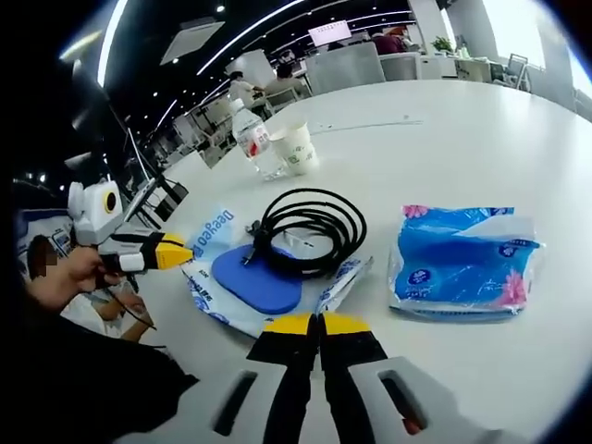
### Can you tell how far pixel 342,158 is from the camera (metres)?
It's about 0.352 m away.

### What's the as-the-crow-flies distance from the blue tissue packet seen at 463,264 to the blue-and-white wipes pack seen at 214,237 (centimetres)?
approx 27.5 cm

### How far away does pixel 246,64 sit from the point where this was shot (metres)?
Pixel 246,64 sits about 3.517 m away.

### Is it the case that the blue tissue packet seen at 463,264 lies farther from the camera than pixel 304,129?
No

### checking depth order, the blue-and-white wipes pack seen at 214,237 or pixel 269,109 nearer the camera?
That would be the blue-and-white wipes pack seen at 214,237.

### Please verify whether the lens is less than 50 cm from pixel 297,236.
Yes

